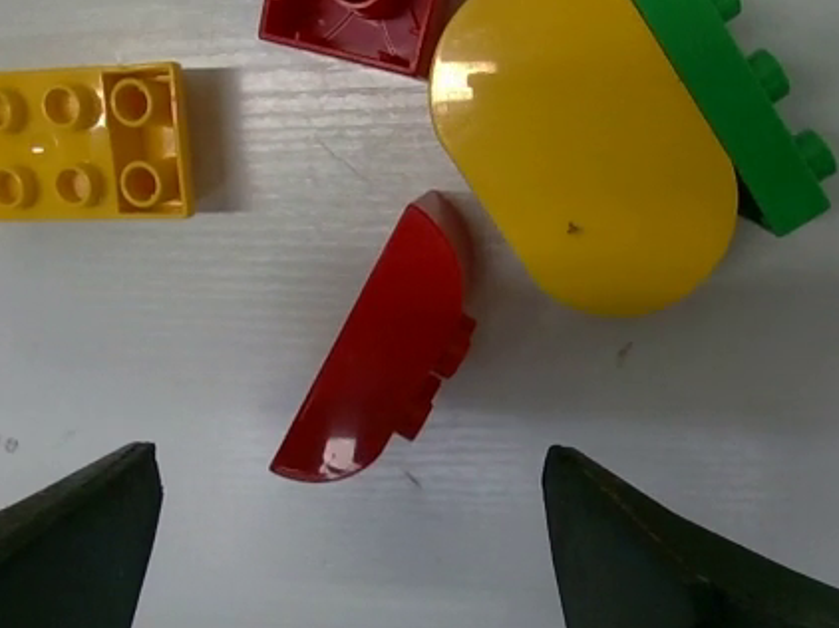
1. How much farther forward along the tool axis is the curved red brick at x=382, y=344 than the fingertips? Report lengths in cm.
About 1.8 centimetres.
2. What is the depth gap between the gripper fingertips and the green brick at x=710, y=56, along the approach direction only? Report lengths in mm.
About 38 millimetres.
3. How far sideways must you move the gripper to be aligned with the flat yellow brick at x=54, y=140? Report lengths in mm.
Left: 64 millimetres.
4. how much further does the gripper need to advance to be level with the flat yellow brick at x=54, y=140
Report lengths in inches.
About 2.4 inches.
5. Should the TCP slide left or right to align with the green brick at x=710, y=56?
Right.
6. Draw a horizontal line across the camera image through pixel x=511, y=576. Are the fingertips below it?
No.
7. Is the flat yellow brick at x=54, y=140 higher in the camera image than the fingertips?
Yes.
